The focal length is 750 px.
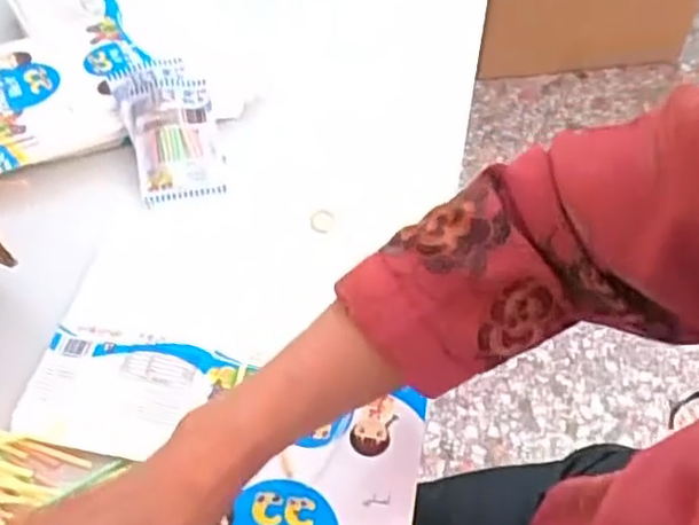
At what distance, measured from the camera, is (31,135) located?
0.59m

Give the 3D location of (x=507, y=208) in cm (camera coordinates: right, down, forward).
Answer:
(7.3, -2.5, 34.5)

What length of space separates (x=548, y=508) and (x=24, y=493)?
13.06 inches

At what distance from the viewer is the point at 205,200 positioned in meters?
0.59

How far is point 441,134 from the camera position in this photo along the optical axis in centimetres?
125.2

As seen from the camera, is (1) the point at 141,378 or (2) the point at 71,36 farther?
(2) the point at 71,36

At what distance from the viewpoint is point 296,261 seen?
635 millimetres

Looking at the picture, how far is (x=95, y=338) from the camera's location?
48.1 cm

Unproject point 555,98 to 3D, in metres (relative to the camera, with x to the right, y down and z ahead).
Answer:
(0.501, -0.401, 1.819)

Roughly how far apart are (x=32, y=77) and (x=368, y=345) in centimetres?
44.3

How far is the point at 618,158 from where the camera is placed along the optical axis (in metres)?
0.32

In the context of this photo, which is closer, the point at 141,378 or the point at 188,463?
the point at 188,463

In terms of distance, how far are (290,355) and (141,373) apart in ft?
0.51

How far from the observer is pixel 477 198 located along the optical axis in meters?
0.36

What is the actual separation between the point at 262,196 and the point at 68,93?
18.2 centimetres

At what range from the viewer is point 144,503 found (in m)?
0.32

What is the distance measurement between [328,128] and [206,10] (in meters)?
0.31

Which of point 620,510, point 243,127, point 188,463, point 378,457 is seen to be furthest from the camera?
point 243,127

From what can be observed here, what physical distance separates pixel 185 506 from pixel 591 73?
1.76m

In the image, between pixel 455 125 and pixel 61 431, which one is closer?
pixel 61 431

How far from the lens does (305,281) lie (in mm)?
639

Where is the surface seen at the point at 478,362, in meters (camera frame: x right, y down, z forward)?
(0.063, 0.049, 0.367)

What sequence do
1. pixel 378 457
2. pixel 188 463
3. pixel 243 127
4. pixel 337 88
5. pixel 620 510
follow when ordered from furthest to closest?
pixel 337 88 > pixel 243 127 > pixel 378 457 > pixel 620 510 > pixel 188 463
